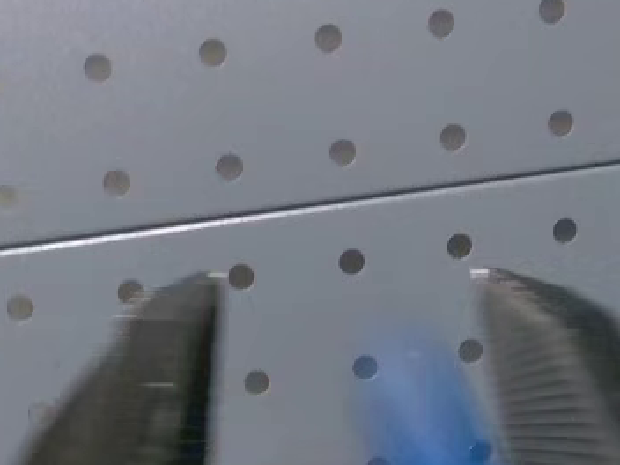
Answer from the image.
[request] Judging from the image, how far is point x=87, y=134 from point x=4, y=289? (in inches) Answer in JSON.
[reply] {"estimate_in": 1.6}
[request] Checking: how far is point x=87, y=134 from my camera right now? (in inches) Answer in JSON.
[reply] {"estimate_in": 6.0}
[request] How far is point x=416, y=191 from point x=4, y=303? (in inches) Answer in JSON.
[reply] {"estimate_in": 3.8}
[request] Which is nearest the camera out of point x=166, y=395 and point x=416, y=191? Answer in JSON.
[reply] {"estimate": "point x=166, y=395"}
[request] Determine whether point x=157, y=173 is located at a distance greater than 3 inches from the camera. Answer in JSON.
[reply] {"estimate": true}
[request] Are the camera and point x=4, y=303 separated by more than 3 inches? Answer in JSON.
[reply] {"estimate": true}
